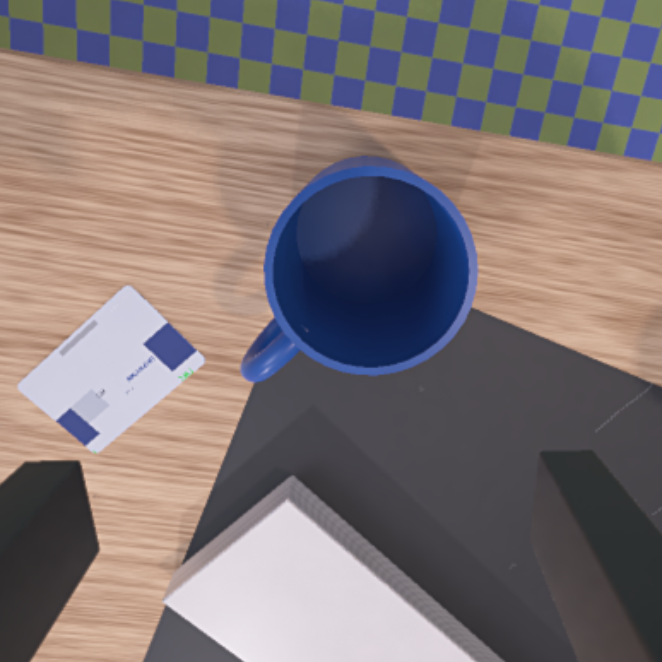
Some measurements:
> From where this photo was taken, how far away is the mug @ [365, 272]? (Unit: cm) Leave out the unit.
26.8
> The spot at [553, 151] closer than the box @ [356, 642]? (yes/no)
yes
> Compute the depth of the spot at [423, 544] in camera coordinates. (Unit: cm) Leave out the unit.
32.6
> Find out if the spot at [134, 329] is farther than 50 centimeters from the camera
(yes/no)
no
